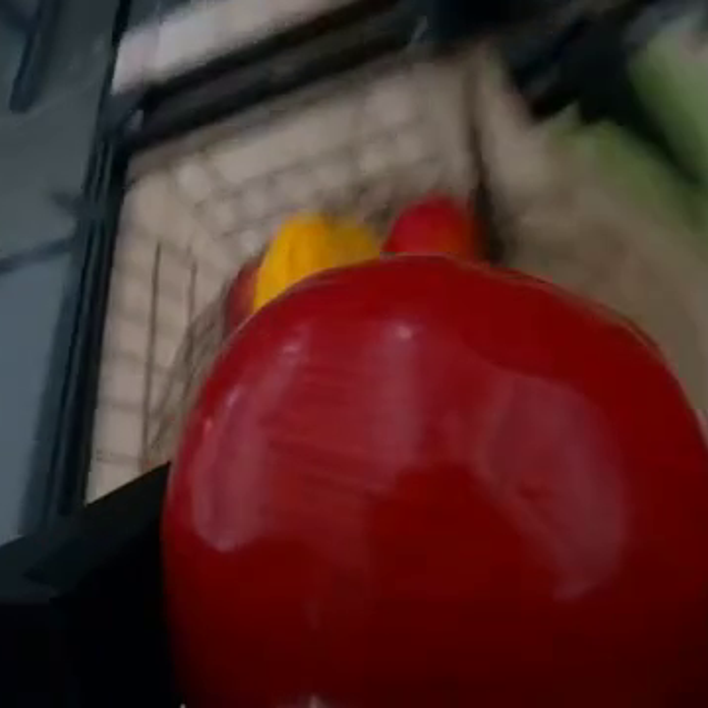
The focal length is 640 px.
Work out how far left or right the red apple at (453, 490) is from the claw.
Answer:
left by 0.005 metres
